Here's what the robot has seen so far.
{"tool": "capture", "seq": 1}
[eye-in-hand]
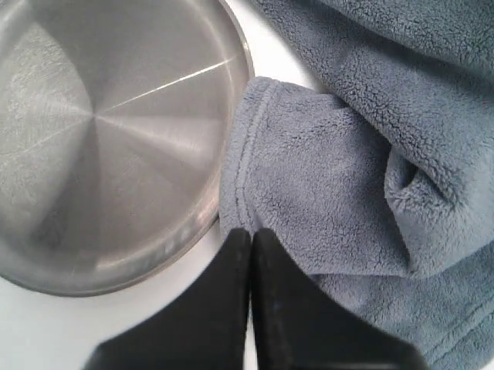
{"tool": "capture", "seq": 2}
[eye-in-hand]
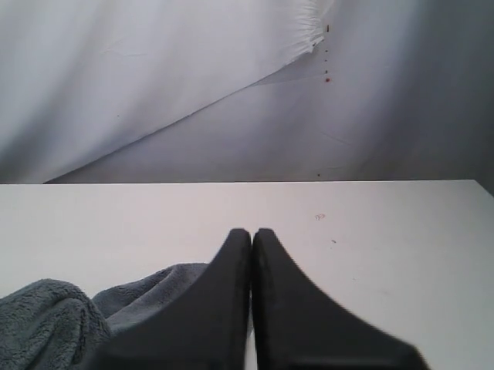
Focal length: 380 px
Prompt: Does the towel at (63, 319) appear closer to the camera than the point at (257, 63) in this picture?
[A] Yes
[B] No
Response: A

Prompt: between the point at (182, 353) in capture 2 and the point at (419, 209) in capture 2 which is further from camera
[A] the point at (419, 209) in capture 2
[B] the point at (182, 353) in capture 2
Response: A

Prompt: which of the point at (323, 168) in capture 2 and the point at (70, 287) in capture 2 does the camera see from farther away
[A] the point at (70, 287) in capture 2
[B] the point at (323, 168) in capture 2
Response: B

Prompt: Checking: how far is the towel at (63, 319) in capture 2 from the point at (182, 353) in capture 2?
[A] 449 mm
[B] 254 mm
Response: B

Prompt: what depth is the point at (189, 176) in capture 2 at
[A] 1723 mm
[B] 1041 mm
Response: B

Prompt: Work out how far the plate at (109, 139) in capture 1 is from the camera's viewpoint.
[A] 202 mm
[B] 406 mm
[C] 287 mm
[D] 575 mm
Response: C

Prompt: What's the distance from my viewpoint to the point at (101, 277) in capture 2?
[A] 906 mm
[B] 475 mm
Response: B

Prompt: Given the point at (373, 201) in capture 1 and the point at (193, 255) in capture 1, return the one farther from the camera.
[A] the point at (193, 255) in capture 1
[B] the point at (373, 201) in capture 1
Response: A

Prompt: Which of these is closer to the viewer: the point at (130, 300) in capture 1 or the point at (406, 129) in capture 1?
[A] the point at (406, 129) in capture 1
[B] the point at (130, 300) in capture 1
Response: A

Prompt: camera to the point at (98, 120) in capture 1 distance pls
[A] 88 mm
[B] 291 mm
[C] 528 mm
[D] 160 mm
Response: B

